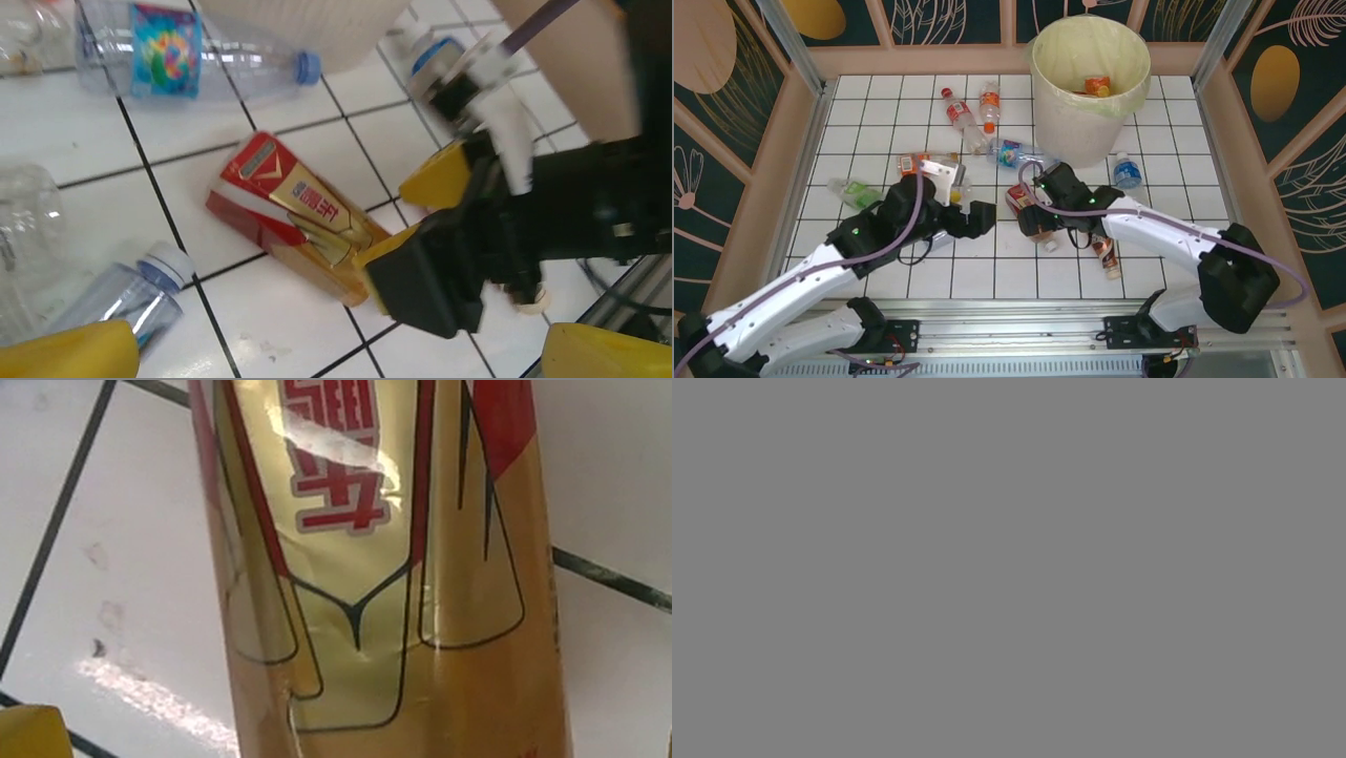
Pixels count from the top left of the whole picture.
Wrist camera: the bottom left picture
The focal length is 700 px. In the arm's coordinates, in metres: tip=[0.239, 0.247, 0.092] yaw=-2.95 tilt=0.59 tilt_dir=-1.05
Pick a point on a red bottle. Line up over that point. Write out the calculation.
Red bottle: pixel (354, 459)
Where the gripper would land: (391, 709)
Gap right in the picture ~ -0.005 m
Gap up in the picture ~ 0.040 m
Picture right, in the arm's axes = (cos(yaw), sin(yaw)) = (cos(-2.95), sin(-2.95)) = (-0.982, -0.190)
Picture up, in the arm's axes = (-sin(yaw), cos(yaw)) = (0.190, -0.982)
Move = gap right * picture right + gap up * picture up = -0.005 * (-0.982, -0.190) + 0.040 * (0.190, -0.982) = (0.013, -0.038) m
New position = tip + move = (0.239, 0.247) + (0.013, -0.038) = (0.252, 0.209) m
Length of the move = sqrt(0.013**2 + (-0.038)**2) = 0.040 m
Lined up already (within 0.02 m)? 0.040 >= 0.02, so no
